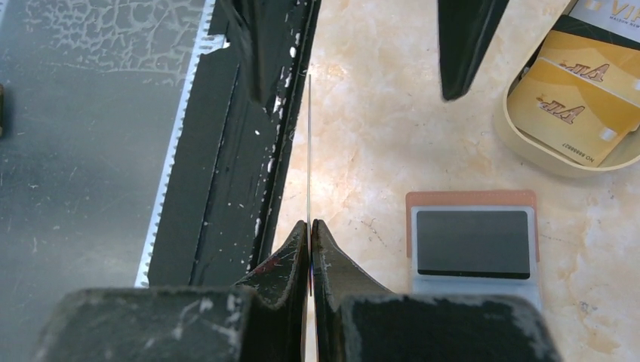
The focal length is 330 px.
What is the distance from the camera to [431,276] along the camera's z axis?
272 mm

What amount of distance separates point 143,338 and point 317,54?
347 millimetres

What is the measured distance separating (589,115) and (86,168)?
51.4 centimetres

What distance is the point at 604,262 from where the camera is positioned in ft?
0.82

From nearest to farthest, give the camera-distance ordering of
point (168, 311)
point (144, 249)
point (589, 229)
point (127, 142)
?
point (168, 311) < point (589, 229) < point (144, 249) < point (127, 142)

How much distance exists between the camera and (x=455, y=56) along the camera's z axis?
12.3 centimetres

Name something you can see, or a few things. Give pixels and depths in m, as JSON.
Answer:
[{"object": "translucent yellowish plastic cup", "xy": [528, 147], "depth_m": 0.245}, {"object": "card holder", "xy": [473, 249], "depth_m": 0.265}]

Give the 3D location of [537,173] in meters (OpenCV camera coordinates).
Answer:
(0.183, -0.008, 0.273)

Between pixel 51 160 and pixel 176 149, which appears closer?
pixel 176 149

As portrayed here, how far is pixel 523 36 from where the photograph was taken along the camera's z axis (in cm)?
29.2

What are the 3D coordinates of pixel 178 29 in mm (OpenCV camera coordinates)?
(-170, -184, 387)

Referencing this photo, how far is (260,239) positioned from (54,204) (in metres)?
0.27

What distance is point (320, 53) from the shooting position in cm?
34.2

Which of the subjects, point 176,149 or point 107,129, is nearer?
point 176,149

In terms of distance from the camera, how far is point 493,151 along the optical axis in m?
0.28

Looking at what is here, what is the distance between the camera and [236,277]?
0.33 m

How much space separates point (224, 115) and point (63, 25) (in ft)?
0.97

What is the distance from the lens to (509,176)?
10.92 inches
